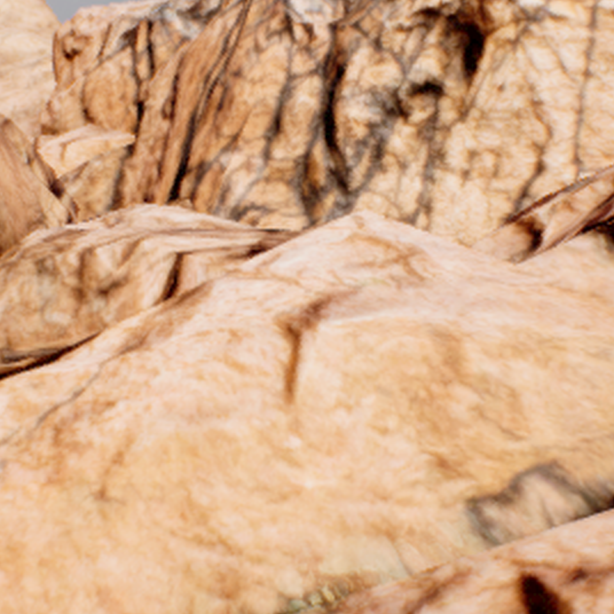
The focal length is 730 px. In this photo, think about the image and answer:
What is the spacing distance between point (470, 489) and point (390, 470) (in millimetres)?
647

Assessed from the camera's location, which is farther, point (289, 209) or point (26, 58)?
point (26, 58)

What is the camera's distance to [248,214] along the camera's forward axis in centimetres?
1967

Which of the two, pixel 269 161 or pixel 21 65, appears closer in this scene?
pixel 269 161

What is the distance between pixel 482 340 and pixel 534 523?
5.49 ft

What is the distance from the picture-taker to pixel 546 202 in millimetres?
11508

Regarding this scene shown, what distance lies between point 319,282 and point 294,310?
595 millimetres

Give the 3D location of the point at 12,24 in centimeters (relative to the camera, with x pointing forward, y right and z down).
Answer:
(5003, -2088, -2003)

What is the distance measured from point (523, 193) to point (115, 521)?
46.0 ft

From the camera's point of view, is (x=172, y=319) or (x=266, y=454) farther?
(x=172, y=319)

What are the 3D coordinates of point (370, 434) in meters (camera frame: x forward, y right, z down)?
(6.31, 0.52, 1.07)

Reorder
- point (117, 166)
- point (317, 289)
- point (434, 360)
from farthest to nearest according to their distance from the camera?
point (117, 166) > point (317, 289) > point (434, 360)

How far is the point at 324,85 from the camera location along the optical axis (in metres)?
19.7

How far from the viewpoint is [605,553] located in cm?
453

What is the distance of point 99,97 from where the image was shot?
125 ft

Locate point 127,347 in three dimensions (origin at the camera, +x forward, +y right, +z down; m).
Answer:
(7.59, -1.90, 0.41)

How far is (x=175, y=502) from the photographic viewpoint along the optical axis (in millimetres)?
6016

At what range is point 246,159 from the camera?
20.2m

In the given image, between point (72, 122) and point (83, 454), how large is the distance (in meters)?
36.2

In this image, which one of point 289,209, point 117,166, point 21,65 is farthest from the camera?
point 21,65

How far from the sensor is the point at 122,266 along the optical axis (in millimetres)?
9047

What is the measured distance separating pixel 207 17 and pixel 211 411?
34.4 metres

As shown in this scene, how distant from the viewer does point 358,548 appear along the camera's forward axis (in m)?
5.77
